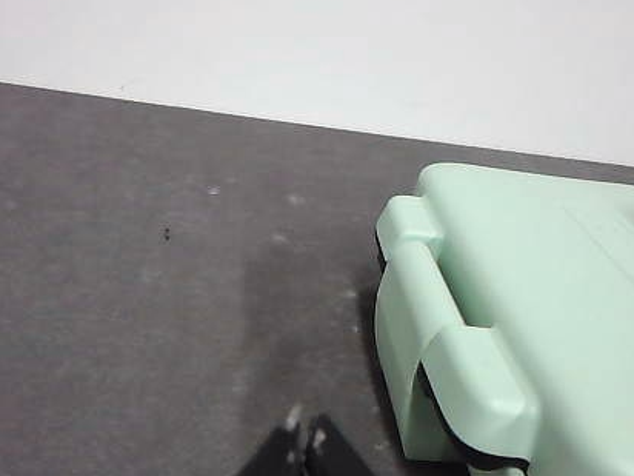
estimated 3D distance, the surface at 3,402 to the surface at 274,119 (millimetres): 473
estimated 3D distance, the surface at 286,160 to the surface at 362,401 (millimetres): 310
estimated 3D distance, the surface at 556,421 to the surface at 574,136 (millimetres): 603
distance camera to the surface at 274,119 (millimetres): 713
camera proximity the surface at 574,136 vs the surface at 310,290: surface at 310,290
